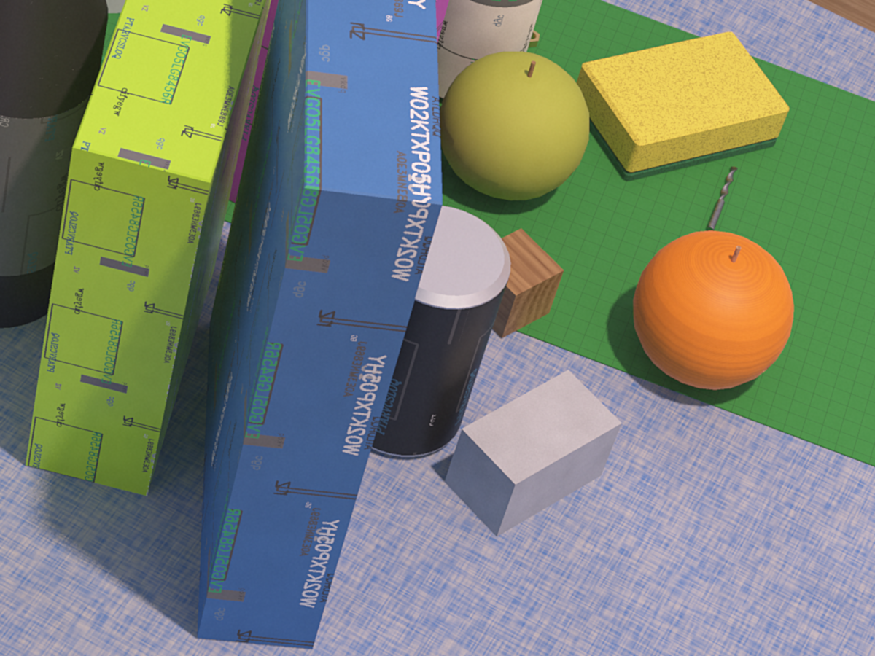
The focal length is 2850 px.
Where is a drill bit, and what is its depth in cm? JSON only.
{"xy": [721, 200], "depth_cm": 158.8}
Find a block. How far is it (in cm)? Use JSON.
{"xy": [531, 452], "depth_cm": 139.1}
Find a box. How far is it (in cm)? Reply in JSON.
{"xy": [141, 234], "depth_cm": 124.7}
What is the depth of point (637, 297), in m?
1.475
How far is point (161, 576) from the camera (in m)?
1.351
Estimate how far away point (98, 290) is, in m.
1.278
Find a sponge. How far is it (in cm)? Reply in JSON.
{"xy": [680, 105], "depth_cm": 159.3}
